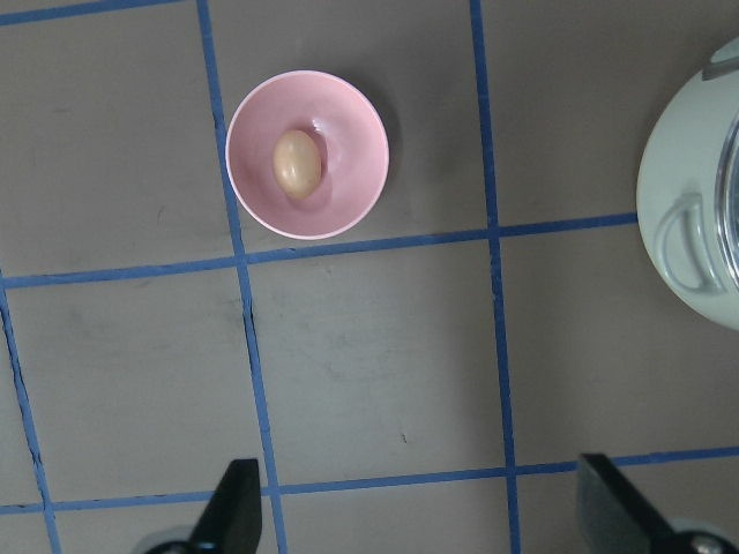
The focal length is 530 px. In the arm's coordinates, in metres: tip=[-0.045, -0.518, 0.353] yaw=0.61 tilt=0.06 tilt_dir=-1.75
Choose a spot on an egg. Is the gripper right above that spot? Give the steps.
Egg: pixel (297, 162)
Going straight down, the gripper lands at: (400, 285)
Error right in the image ≈ -0.091 m
Error up in the image ≈ 0.115 m
Image right, in the arm's axes = (cos(yaw), sin(yaw)) = (cos(0.61), sin(0.61)) = (0.820, 0.573)
Image up, in the arm's axes = (-sin(yaw), cos(yaw)) = (-0.573, 0.820)
Move = error right × image right + error up × image up = -0.091 × (0.820, 0.573) + 0.115 × (-0.573, 0.820) = (-0.141, 0.042) m
Goal = tip + move = (-0.045, -0.518) + (-0.141, 0.042) = (-0.186, -0.476) m
Distance to move = √((-0.141)² + 0.042²) = 0.147 m
Lined up (within 0.02 m)? 0.147 ≥ 0.02, so no
